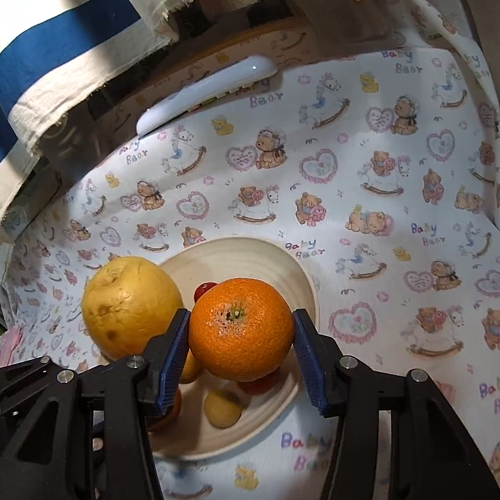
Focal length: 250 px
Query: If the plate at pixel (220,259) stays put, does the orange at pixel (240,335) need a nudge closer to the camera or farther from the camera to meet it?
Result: farther
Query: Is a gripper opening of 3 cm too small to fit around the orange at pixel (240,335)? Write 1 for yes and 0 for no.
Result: 1
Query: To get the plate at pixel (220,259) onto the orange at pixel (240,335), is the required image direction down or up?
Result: down
